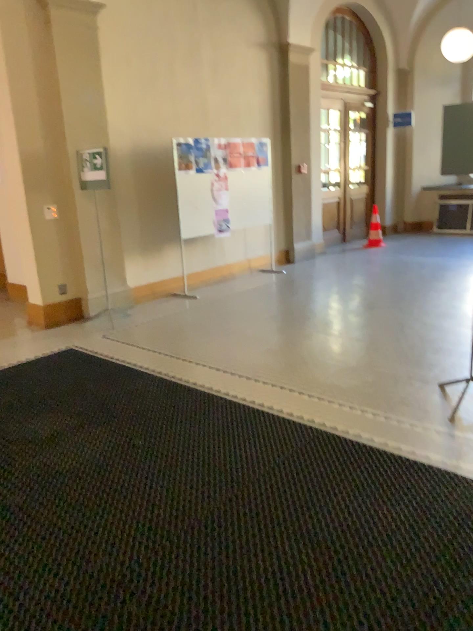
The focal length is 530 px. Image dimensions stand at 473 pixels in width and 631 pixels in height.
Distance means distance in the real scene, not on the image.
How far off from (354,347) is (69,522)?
2.79 m

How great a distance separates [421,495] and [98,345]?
333 cm

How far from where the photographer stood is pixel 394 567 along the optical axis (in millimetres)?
2029

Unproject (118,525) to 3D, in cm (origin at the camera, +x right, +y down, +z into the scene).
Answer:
(-53, 97, 237)

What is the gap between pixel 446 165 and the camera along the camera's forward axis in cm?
315

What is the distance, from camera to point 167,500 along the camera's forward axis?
2.53 metres

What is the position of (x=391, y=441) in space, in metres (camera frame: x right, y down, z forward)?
(0.87, 0.74, 2.94)

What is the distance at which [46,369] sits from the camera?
14.5 feet

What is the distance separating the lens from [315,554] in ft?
6.97

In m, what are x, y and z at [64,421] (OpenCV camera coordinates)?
(-1.11, 0.73, 3.41)

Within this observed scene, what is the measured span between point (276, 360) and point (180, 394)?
928 mm

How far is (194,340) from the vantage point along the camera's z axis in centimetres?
490

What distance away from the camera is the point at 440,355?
4.15 metres

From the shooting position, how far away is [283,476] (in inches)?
105

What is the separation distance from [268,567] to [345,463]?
0.83 m

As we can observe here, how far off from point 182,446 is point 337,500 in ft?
3.13

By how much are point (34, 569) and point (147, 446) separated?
98 centimetres

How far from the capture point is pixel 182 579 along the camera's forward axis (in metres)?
2.04

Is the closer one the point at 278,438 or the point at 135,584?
the point at 135,584
